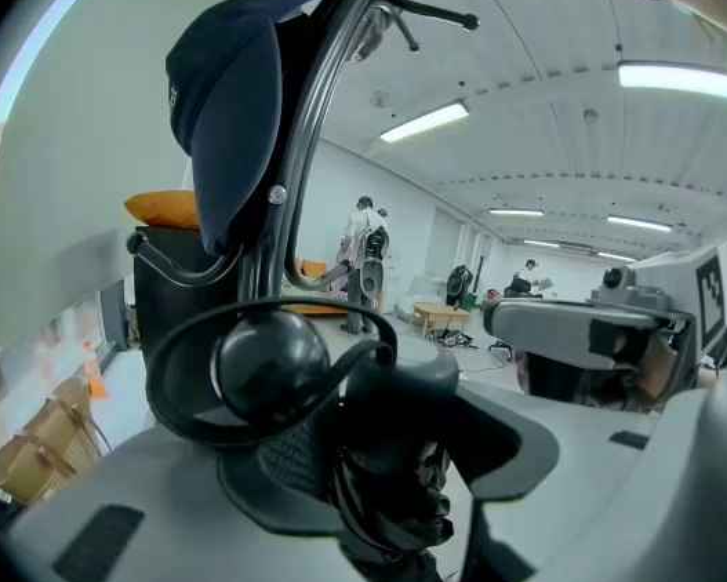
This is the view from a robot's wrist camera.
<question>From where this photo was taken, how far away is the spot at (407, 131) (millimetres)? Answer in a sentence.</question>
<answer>The spot at (407, 131) has a depth from the camera of 1919 millimetres.</answer>
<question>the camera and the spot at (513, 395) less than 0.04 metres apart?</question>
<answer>No</answer>
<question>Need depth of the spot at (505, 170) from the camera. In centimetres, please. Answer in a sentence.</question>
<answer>From where the picture was taken, the spot at (505, 170) is about 252 centimetres away.</answer>
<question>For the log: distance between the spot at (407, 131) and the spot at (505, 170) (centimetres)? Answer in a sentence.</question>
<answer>Going straight from the spot at (407, 131) to the spot at (505, 170) covers 185 centimetres.</answer>
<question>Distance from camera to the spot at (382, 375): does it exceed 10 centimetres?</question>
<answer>No</answer>
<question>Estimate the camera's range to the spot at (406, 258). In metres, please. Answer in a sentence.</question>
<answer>The spot at (406, 258) is at a depth of 4.22 metres.</answer>
